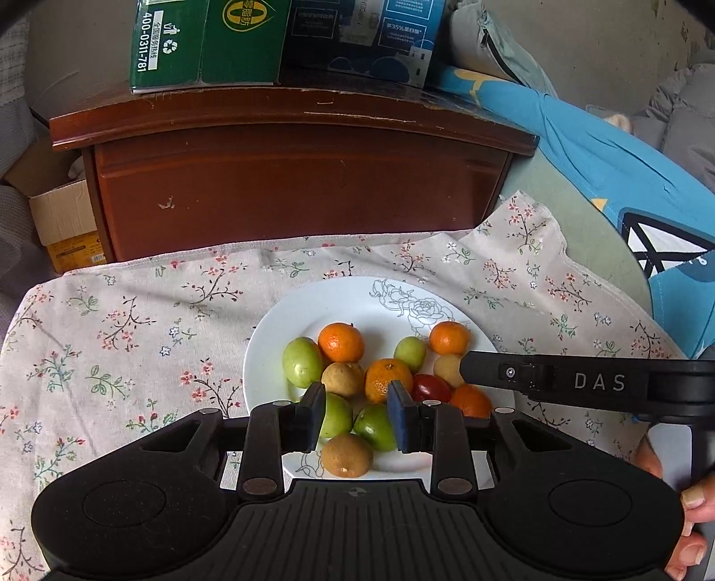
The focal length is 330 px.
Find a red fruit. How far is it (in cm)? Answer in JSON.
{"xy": [431, 388], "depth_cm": 22.2}
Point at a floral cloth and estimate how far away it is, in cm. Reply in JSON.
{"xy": [134, 322], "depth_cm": 23.1}
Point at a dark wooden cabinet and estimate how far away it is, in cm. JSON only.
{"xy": [291, 179], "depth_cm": 27.4}
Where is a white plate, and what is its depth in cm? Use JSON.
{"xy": [286, 322], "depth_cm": 25.2}
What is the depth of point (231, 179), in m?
0.251
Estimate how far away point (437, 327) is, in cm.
26.2
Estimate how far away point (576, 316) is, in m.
0.324
